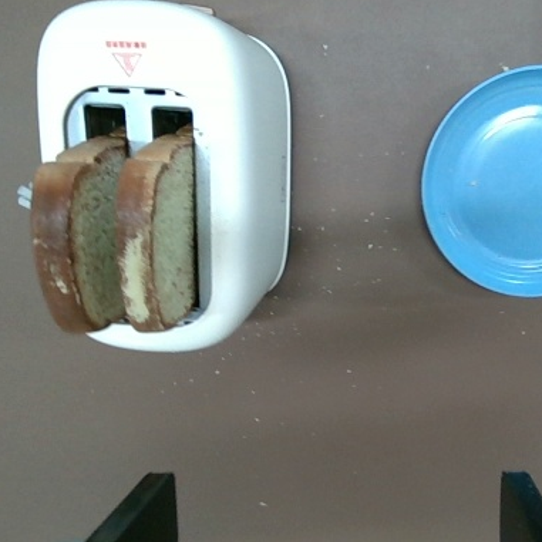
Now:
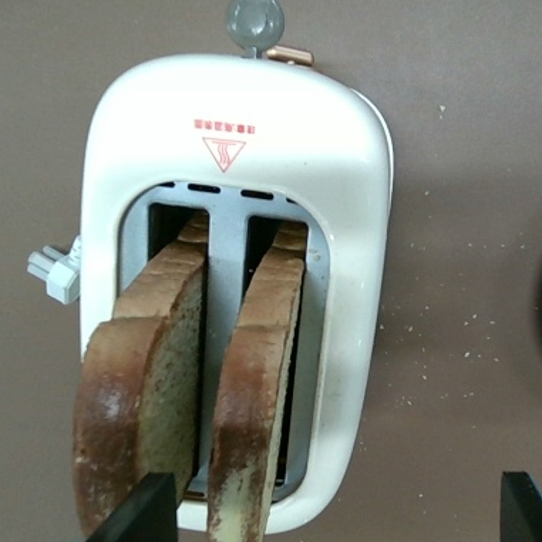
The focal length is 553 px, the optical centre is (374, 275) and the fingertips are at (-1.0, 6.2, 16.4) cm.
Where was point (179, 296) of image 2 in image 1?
[102, 155]
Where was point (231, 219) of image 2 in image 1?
[140, 111]
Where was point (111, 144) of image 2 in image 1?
[53, 65]
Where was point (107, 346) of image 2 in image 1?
[48, 171]
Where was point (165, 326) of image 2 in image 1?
[90, 168]
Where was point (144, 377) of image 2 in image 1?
[73, 191]
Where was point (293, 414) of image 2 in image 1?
[199, 254]
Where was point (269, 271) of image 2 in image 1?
[163, 139]
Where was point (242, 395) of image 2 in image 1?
[131, 191]
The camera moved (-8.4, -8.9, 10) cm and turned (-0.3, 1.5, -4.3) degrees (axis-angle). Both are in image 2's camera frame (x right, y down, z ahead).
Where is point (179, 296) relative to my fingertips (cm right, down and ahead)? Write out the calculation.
Same point in image 1: (102, 155)
Lens distortion: small
Without the rotation = (102, 155) rotated by (0.3, -1.5, 4.3) degrees = (94, 129)
Shift in y = 129 - 296 = -167 px
Pixels from centre = 129 - 275 = -146 px
Depth = (focal length · move down - pixels from centre · move ahead) / shift = (553 · (-8.9) - (-146) · 10) / (-167) = (-4921.7 - (-1460)) / (-167) = -3461.7 / (-167) = 20.7 cm
Right of the camera = (x - centre x) · depth / focal length = (179 - 374) · 20.7 / 553 = -7.3 cm
Down from the camera = (y - centre y) · depth / focal length = (296 - 275) · 20.7 / 553 = 0.8 cm
Offset = (right, down, depth) - fingertips = (-7.3, 0.8, 20.7) - (-1.0, 6.2, 16.4) = (-6.3, -5.4, 4.3) cm
Between the fingers? no
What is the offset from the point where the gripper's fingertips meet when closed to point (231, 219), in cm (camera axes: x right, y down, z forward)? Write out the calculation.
Same point in image 1: (140, 111)
Lens distortion: small
Without the rotation = (140, 111) rotated by (0.3, -1.5, 4.3) degrees = (136, 88)
Shift in y = 88 - 219 = -131 px
Pixels from centre = 88 - 275 = -187 px
Depth = (focal length · move down - pixels from centre · move ahead) / shift = (553 · (-8.9) - (-187) · 10) / (-131) = (-4921.7 - (-1870)) / (-131) = -3051.7 / (-131) = 23.3 cm
Right of the camera = (x - centre x) · depth / focal length = (231 - 374) · 23.3 / 553 = -6.0 cm
Down from the camera = (y - centre y) · depth / focal length = (219 - 275) · 23.3 / 553 = -2.4 cm
Offset = (right, down, depth) - fingertips = (-6.0, -2.4, 23.3) - (-1.0, 6.2, 16.4) = (-5.0, -8.6, 6.9) cm
Between the fingers? no
